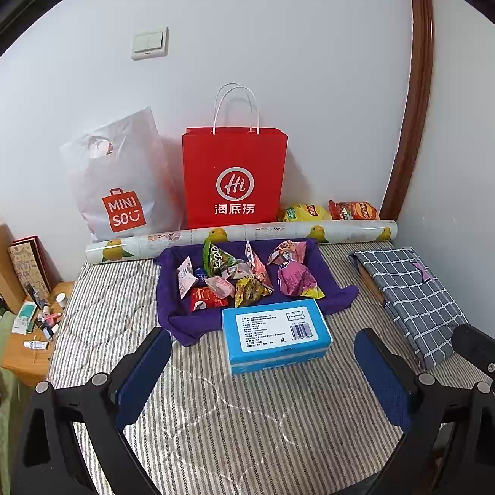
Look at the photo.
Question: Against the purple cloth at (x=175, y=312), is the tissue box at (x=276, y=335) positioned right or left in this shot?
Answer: right

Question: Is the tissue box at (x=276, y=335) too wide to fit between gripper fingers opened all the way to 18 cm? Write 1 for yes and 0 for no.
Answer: 0

